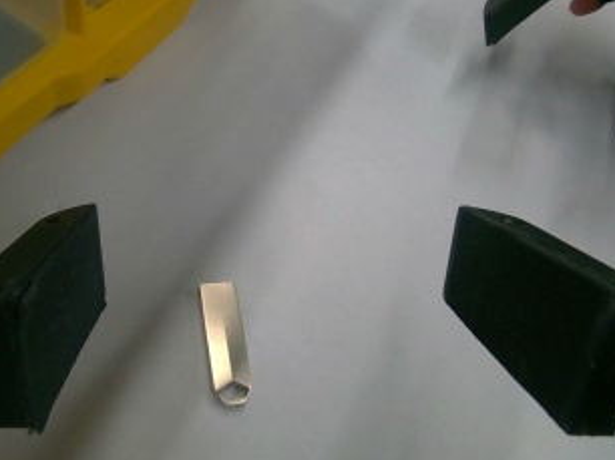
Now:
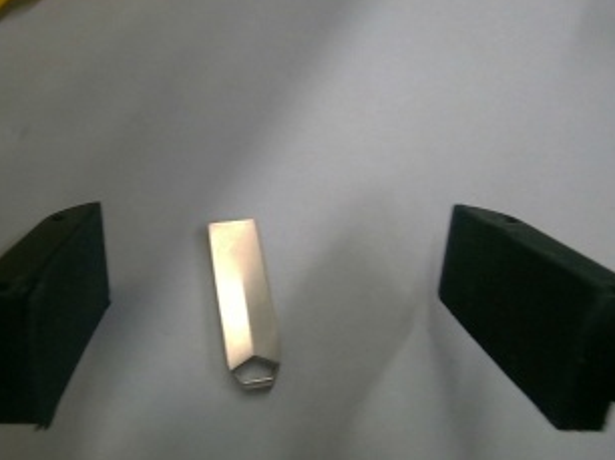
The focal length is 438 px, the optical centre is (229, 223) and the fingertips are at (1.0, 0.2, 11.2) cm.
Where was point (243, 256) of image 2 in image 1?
[224, 309]
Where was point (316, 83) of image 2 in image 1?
[279, 181]
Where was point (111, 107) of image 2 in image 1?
[125, 192]
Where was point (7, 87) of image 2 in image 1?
[47, 172]
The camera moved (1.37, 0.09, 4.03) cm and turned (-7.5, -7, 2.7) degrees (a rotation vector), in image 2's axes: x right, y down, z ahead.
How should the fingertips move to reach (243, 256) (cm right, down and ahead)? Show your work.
Match in image 1: (224, 309)
Lens distortion: small
With the camera's turn undone = (224, 309) rotated by (7.5, 7, -2.7) degrees = (280, 250)
Disparity in x = 280 − 243 = 37 px
Pixels from centre = 280 − 229 = 51 px
Depth = (focal length × move right − pixels from centre × move ahead) ÷ disparity = (438 × 1.37 − 51 × 4.03) ÷ 37 = (600.06 − 205.53) ÷ 37 = 394.53 ÷ 37 = 10.7 cm
Right of the camera = (x − centre x) × depth ÷ focal length = (243 − 229) × 10.7 ÷ 438 = 0.3 cm
Down from the camera = (y − centre y) × depth ÷ focal length = (256 − 223) × 10.7 ÷ 438 = 0.8 cm
Offset = (right, down, depth) − fingertips = (0.3, 0.8, 10.7) − (1.0, 0.2, 11.2) = (-0.7, 0.6, -0.5) cm
Between the fingers? yes
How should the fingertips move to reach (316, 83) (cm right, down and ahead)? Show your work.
Match in image 1: (279, 181)
Lens distortion: small
With the camera's turn undone = (279, 181) rotated by (7.5, 7, -2.7) degrees = (333, 117)
Disparity in y = 117 − 83 = 34 px
Pixels from centre = 117 − 223 = -106 px
Depth = (focal length × move down − pixels from centre × move ahead) ÷ disparity = (438 × 0.09 − (-106) × 4.03) ÷ 34 = (39.42 − (-427.18)) ÷ 34 = 466.6 ÷ 34 = 13.7 cm
Right of the camera = (x − centre x) × depth ÷ focal length = (316 − 229) × 13.7 ÷ 438 = 2.7 cm
Down from the camera = (y − centre y) × depth ÷ focal length = (83 − 223) × 13.7 ÷ 438 = -4.4 cm
Offset = (right, down, depth) − fingertips = (2.7, -4.4, 13.7) − (1.0, 0.2, 11.2) = (1.7, -4.6, 2.5) cm
Between the fingers? no
